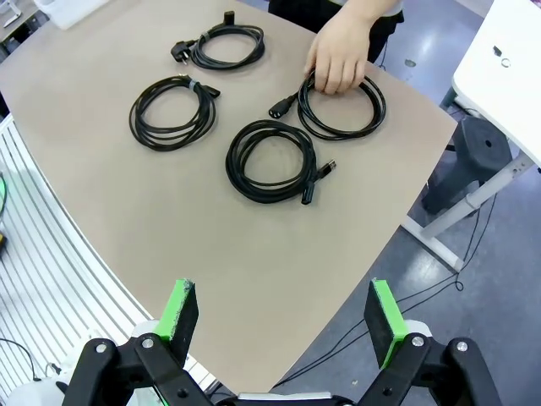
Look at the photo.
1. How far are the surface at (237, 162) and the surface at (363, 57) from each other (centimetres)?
28.0
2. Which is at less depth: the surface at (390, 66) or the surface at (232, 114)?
surface at (232, 114)
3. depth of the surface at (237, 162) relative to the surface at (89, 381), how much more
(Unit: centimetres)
38.3
